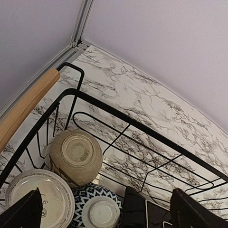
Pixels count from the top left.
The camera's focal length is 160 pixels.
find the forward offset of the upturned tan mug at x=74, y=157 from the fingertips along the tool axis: 14.5 centimetres more.
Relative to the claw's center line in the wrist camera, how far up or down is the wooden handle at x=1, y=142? Go 1.4 centimetres up.
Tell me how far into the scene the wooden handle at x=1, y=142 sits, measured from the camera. The camera is 12.4 centimetres from the wooden handle at x=1, y=142.
